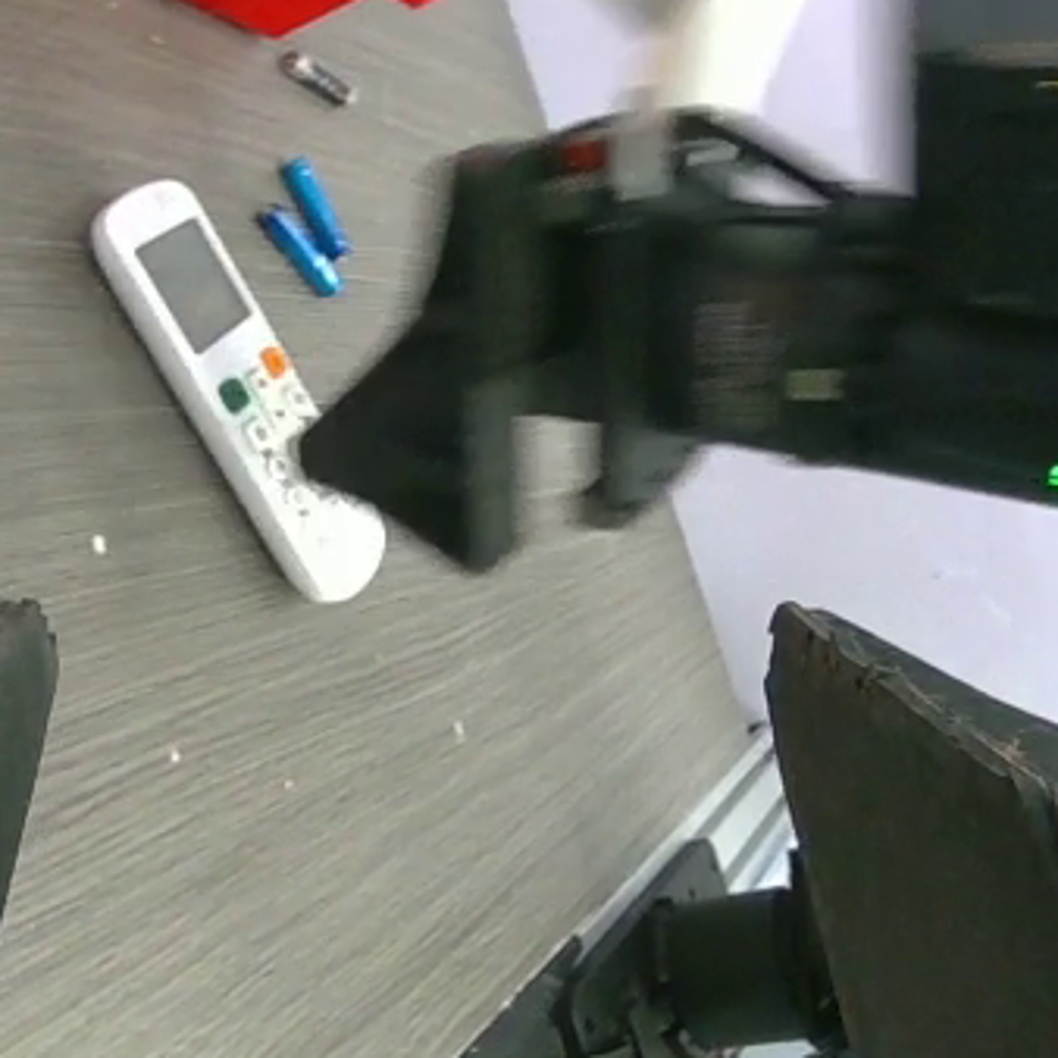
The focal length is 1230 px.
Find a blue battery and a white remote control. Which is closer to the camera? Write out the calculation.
Blue battery: pixel (298, 179), depth ≈ 48.4 cm
White remote control: pixel (167, 267), depth ≈ 37.3 cm
Depths: 37.3 < 48.4
Closer to the camera: white remote control
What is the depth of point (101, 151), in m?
0.392
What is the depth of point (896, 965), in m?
0.110
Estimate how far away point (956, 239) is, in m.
0.220
